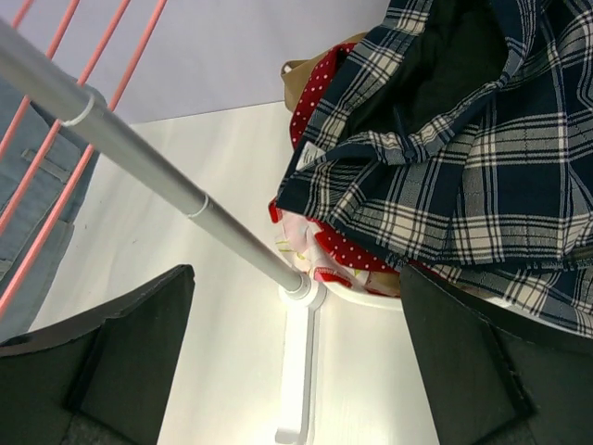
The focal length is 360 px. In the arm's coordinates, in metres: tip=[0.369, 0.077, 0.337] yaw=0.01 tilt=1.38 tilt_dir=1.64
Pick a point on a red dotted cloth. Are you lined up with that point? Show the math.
Red dotted cloth: pixel (313, 91)
Spot straight below the gripper: (383, 370)
Error right in the picture ~ -0.017 m
Error up in the picture ~ 0.231 m
Picture right, in the arm's axes = (cos(yaw), sin(yaw)) = (cos(0.01), sin(0.01)) = (1.000, 0.010)
Picture up, in the arm's axes = (-sin(yaw), cos(yaw)) = (-0.010, 1.000)
Move = error right * picture right + error up * picture up = -0.017 * (1.000, 0.010) + 0.231 * (-0.010, 1.000) = (-0.019, 0.231) m
New position = tip + move = (0.369, 0.077) + (-0.019, 0.231) = (0.350, 0.308) m
Length of the move = sqrt((-0.019)**2 + 0.231**2) = 0.232 m
Lined up (within 0.02 m)? 0.232 >= 0.02, so no
